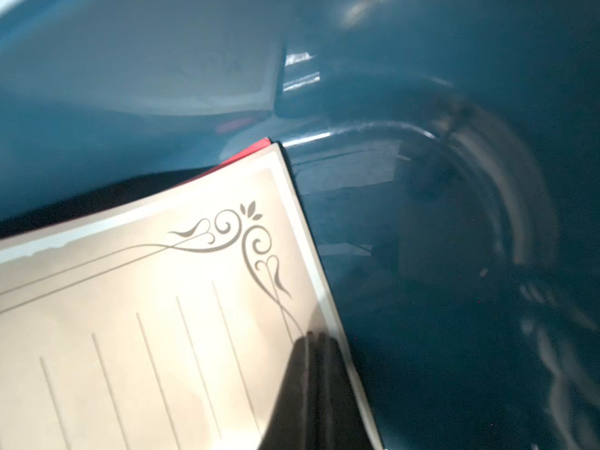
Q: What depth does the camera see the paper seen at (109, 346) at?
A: It's about 9.5 cm away.
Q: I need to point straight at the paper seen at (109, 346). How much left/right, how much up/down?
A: Move 6.7 cm left and 0.2 cm up to align with the paper seen at (109, 346).
